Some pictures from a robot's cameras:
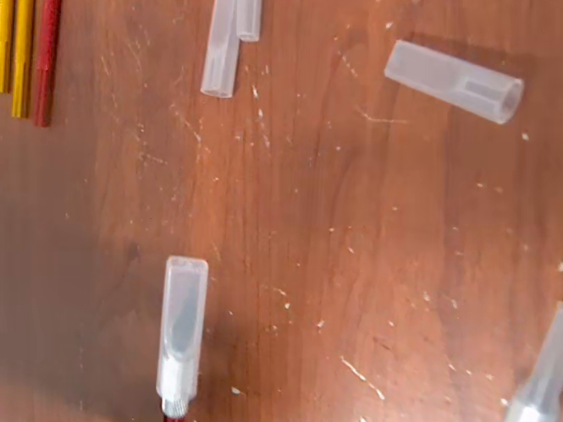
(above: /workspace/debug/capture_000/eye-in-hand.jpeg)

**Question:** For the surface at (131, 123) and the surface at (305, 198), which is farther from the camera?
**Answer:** surface at (131, 123)

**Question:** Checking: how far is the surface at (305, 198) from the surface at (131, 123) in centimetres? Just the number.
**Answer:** 10

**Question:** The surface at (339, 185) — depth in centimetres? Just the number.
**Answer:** 20

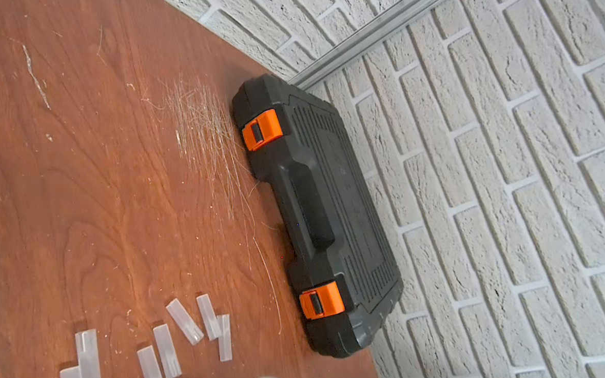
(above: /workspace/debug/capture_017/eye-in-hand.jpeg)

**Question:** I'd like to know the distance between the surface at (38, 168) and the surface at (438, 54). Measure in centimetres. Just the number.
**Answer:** 68

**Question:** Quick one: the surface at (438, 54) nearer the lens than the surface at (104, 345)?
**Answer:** no

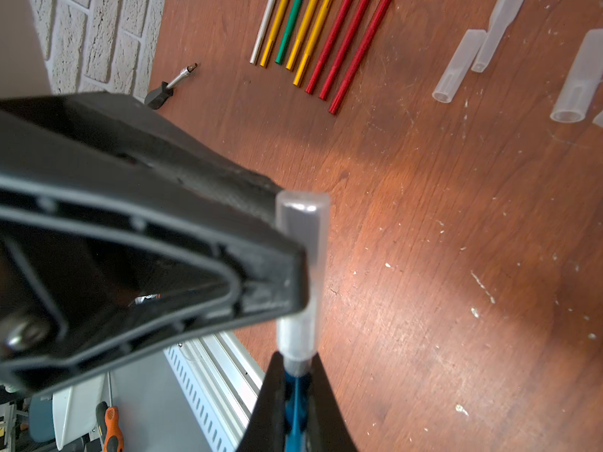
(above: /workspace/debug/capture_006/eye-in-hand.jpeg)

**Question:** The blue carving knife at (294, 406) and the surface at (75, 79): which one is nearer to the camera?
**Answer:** blue carving knife at (294, 406)

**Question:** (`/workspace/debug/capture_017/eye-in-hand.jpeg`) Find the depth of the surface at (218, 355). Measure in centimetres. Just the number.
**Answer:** 32

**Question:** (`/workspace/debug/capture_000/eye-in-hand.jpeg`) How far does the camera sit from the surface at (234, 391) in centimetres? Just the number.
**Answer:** 23

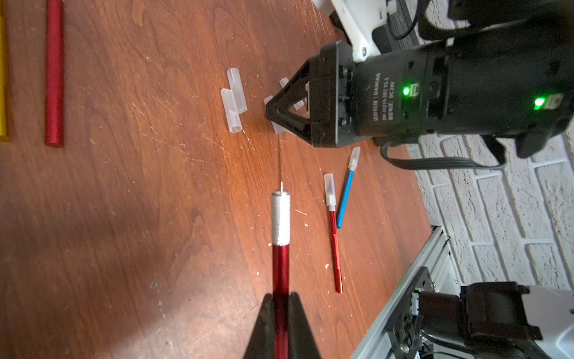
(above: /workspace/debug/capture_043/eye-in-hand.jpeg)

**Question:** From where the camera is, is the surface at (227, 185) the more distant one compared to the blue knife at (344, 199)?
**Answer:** no

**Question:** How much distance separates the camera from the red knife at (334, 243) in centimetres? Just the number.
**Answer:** 26

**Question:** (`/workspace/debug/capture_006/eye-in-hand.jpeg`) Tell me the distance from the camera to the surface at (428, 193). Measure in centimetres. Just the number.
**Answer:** 17

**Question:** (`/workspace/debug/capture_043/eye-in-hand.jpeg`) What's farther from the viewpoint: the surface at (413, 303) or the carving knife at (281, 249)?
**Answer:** surface at (413, 303)

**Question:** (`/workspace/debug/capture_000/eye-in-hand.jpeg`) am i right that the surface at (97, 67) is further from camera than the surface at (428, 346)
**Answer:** yes

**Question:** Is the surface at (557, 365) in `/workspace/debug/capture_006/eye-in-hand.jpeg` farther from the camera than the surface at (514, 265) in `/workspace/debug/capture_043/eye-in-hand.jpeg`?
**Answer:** no

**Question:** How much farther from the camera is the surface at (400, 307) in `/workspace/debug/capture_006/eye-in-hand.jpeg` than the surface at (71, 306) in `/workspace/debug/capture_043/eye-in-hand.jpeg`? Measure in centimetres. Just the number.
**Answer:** 7

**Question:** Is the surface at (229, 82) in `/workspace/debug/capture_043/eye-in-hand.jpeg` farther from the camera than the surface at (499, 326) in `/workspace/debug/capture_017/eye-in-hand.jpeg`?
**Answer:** no

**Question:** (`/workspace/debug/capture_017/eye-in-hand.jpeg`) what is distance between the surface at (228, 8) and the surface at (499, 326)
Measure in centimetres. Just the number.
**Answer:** 67

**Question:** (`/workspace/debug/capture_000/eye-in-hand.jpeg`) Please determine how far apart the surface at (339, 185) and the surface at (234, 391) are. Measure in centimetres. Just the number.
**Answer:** 9

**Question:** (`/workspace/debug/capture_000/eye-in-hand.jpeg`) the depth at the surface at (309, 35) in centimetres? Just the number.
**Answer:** 21

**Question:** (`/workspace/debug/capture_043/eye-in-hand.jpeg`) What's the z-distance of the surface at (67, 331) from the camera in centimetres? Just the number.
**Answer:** 11

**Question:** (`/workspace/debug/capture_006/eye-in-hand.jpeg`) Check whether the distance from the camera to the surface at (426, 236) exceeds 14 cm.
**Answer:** yes

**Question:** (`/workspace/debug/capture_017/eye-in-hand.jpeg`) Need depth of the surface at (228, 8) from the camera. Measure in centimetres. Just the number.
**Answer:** 58

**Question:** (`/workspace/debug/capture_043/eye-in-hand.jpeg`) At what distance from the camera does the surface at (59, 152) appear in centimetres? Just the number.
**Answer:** 12

